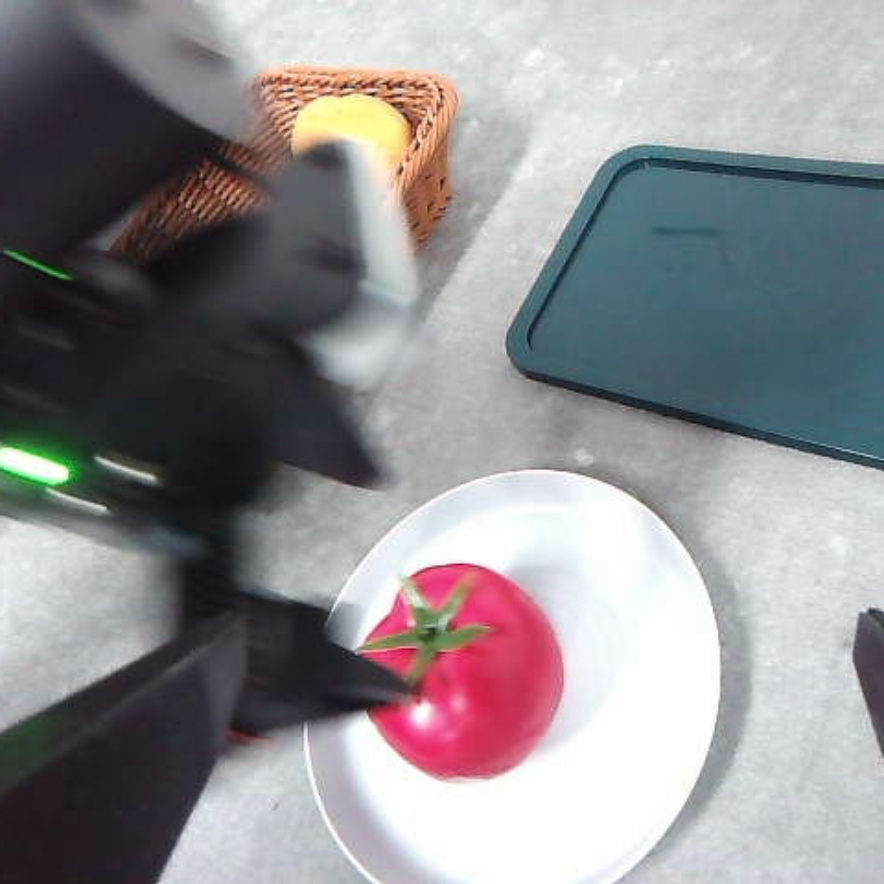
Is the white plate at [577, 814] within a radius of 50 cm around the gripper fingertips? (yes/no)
yes
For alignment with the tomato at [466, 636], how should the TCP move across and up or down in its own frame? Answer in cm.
To line the gripper up with the tomato at [466, 636] in its own frame, it should move 3.0 cm to the left and 10.2 cm down.
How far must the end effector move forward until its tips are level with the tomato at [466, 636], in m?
The tomato at [466, 636]: 0.149 m.
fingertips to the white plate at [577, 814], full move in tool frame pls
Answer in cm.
Shift 1.0 cm to the right, 17.9 cm down and 14.3 cm forward.
